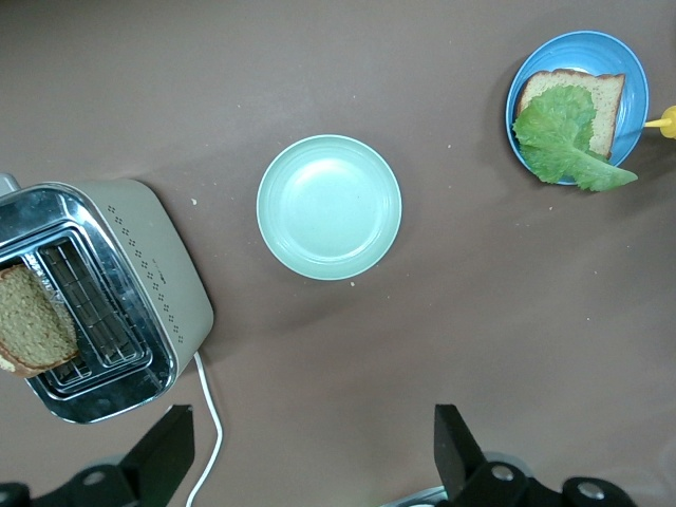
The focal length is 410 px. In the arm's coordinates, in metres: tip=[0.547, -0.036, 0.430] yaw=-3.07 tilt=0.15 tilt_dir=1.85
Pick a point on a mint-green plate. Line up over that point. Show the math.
Mint-green plate: at (330, 195)
Going straight down, the gripper lands at: (324, 230)
Gap right in the picture ≈ 0.008 m
Gap up in the picture ≈ 0.049 m
Picture right, in the arm's axes = (cos(yaw), sin(yaw)) = (cos(-3.07), sin(-3.07)) = (-0.997, -0.072)
Picture up, in the arm's axes = (-sin(yaw), cos(yaw)) = (0.072, -0.997)
Move = gap right * picture right + gap up * picture up = 0.008 * (-0.997, -0.072) + 0.049 * (0.072, -0.997) = (-0.004, -0.049) m
Target = tip + move = (0.547, -0.036) + (-0.004, -0.049) = (0.543, -0.085) m
Distance to move = sqrt((-0.004)^2 + (-0.049)^2) = 0.049 m
Lined up before the move (within 0.02 m)? 0.049 >= 0.02, so no
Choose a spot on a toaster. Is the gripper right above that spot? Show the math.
Toaster: at (99, 242)
Going straight down, the gripper lands at: (324, 230)
Gap right in the picture ≈ -0.219 m
Gap up in the picture ≈ 0.024 m, ignoring height (the point only appears below the landing spot because of the viewpoint)
Picture right, in the arm's axes = (cos(yaw), sin(yaw)) = (cos(-3.07), sin(-3.07)) = (-0.997, -0.072)
Picture up, in the arm's axes = (-sin(yaw), cos(yaw)) = (0.072, -0.997)
Move = gap right * picture right + gap up * picture up = -0.219 * (-0.997, -0.072) + 0.024 * (0.072, -0.997) = (0.220, -0.008) m
Target = tip + move = (0.547, -0.036) + (0.220, -0.008) = (0.767, -0.044) m
Distance to move = sqrt(0.220^2 + (-0.008)^2) = 0.220 m
Lined up (within 0.02 m)? 0.220 >= 0.02, so no
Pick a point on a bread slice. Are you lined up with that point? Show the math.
Bread slice: at (38, 342)
Going straight down, the gripper lands at: (324, 230)
Gap right in the picture ≈ -0.282 m
Gap up in the picture ≈ -0.071 m
Picture right, in the arm's axes = (cos(yaw), sin(yaw)) = (cos(-3.07), sin(-3.07)) = (-0.997, -0.072)
Picture up, in the arm's axes = (-sin(yaw), cos(yaw)) = (0.072, -0.997)
Move = gap right * picture right + gap up * picture up = -0.282 * (-0.997, -0.072) + (-0.071) * (0.072, -0.997) = (0.276, 0.091) m
Target = tip + move = (0.547, -0.036) + (0.276, 0.091) = (0.823, 0.055) m
Distance to move = sqrt(0.276^2 + 0.091^2) = 0.291 m
Lined up (within 0.02 m)? 0.291 >= 0.02, so no
